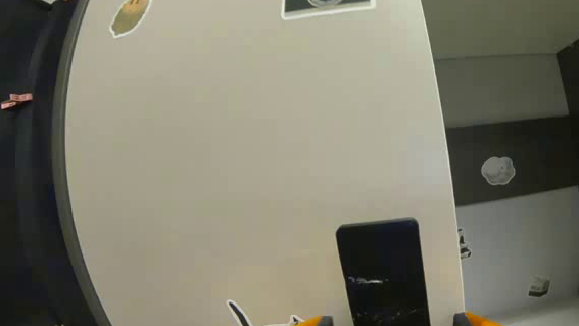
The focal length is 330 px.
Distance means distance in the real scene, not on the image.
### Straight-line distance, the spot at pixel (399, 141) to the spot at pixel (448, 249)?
62 mm

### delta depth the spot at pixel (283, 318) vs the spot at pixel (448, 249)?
28 mm

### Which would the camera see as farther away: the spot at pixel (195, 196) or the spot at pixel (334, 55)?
the spot at pixel (195, 196)

